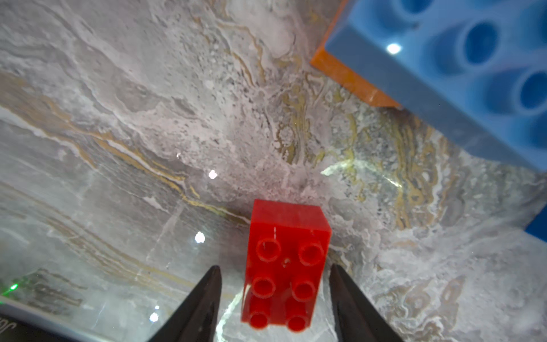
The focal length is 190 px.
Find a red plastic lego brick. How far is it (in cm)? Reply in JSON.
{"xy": [289, 236], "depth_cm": 7.3}
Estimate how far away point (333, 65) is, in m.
0.069
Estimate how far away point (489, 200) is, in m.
0.094
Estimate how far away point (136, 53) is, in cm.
7.3
